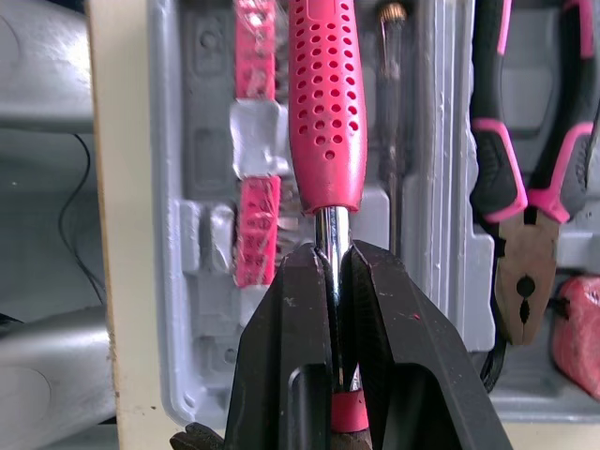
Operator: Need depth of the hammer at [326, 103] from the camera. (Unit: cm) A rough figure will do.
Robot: The z-distance from the camera to the hammer at [326, 103] is 10cm.
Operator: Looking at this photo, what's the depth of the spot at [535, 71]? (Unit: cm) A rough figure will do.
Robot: The range from the camera to the spot at [535, 71] is 16cm.
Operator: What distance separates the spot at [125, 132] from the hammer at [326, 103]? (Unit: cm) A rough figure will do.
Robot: The distance of the spot at [125, 132] from the hammer at [326, 103] is about 11cm.
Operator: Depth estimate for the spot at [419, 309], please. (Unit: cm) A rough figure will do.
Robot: In camera coordinates, the spot at [419, 309] has a depth of 7cm.
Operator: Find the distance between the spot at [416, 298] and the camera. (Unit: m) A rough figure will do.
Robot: The camera sees the spot at [416, 298] at a depth of 0.07m.
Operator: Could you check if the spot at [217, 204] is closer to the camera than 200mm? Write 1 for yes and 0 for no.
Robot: 1
